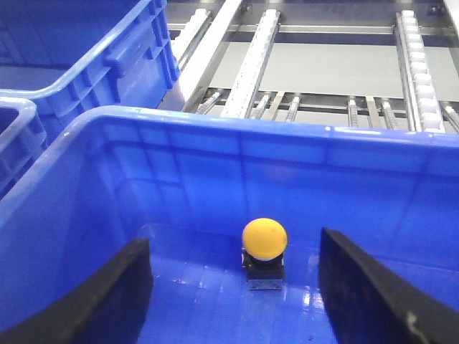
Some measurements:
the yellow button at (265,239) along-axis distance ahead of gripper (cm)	15.1
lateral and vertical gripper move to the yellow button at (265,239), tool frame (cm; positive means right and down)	2.9, 8.9
